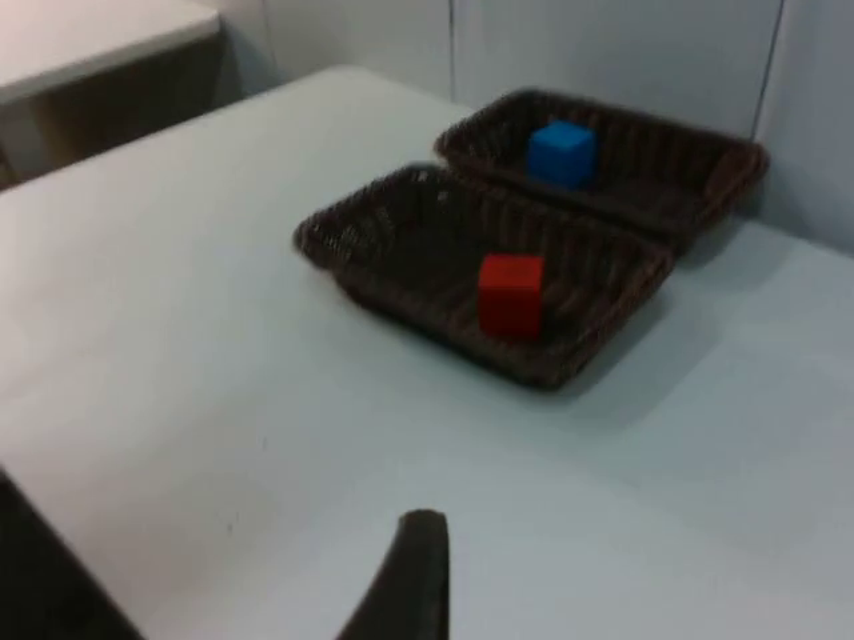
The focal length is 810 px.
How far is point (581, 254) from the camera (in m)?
0.711
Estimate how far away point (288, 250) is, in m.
0.804
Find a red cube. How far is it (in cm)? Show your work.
Location: (511, 279)
Endpoints: (478, 295), (540, 298)
Size in pixels = √((540 − 478)² + (298 − 295)²) = 62 px
Physical size ≈ 4.9 cm
Depth = focal length × physical size ÷ size in pixels = 810 × 4.9 ÷ 62 = 64.0 cm
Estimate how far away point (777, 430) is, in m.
0.593
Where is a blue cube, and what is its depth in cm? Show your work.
Location: (562, 150)
Endpoints: (527, 152), (594, 157)
Size in pixels = √((594 − 527)² + (157 − 152)²) = 67 px
Physical size ≈ 6.8 cm
Depth = focal length × physical size ÷ size in pixels = 810 × 6.8 ÷ 67 = 82.2 cm
